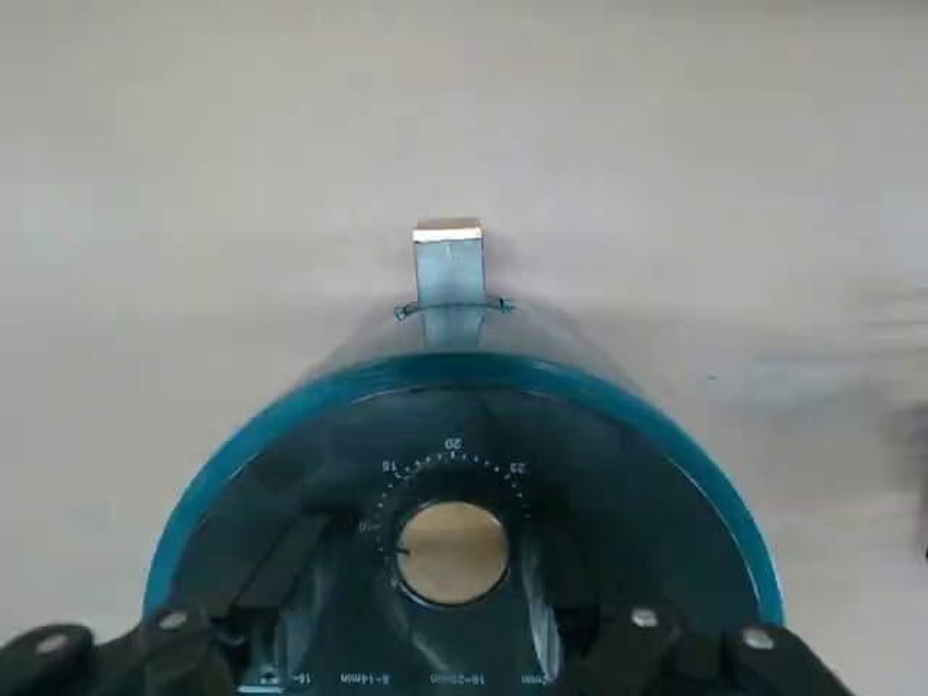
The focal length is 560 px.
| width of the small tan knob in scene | 3.0 centimetres. |
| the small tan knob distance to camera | 15.1 centimetres. |
